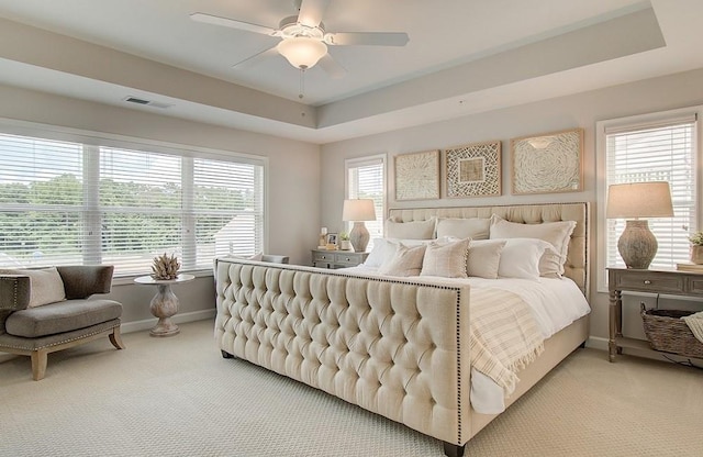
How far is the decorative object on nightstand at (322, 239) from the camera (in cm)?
606.6
